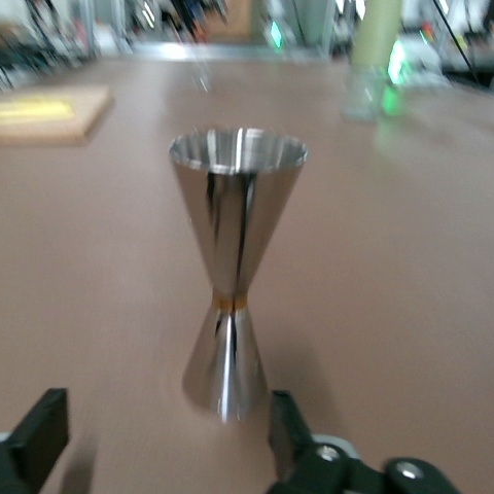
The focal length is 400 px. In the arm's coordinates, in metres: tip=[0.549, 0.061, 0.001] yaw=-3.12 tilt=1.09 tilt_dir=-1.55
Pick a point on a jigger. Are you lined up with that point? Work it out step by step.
Jigger: at (238, 174)
Where the gripper would land, going straight down: (171, 423)
Offset right in the picture ≈ 0.023 m
Offset up in the picture ≈ 0.006 m
Picture right, in the arm's axes = (cos(yaw), sin(yaw)) = (cos(-3.12), sin(-3.12)) = (-1.000, -0.022)
Picture up, in the arm's axes = (-sin(yaw), cos(yaw)) = (0.022, -1.000)
Move = offset right · picture right + offset up · picture up = 0.023 · (-1.000, -0.022) + 0.006 · (0.022, -1.000) = (-0.023, -0.007) m
Target = tip + move = (0.549, 0.061) + (-0.023, -0.007) = (0.526, 0.054) m
Distance to move = √((-0.023)² + (-0.007)²) = 0.024 m
Lined up (within 0.02 m)? 0.024 ≥ 0.02, so no
